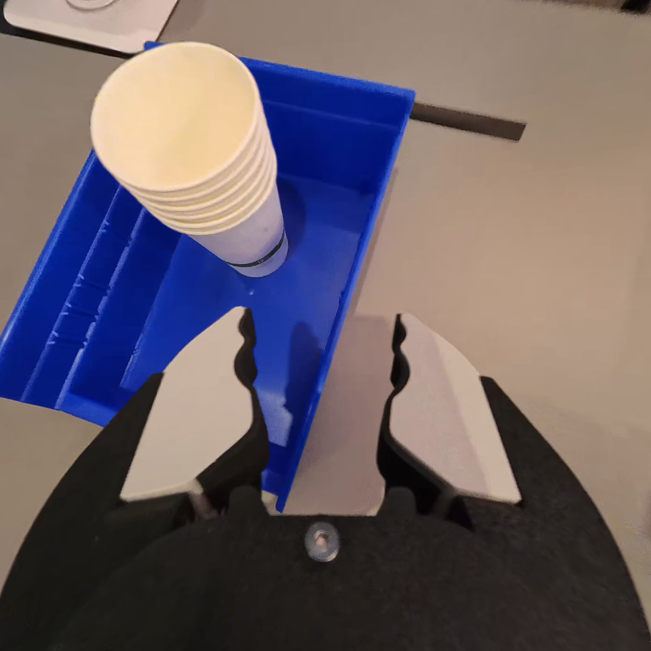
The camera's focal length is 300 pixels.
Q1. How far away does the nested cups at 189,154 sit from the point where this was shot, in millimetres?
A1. 166 millimetres

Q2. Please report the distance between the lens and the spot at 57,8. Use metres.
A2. 0.390 metres

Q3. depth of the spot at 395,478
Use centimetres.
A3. 7.1 centimetres

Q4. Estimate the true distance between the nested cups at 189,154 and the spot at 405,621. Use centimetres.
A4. 20.4 centimetres

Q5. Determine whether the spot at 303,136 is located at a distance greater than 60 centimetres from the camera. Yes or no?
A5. no

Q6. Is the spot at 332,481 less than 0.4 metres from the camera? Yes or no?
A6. yes

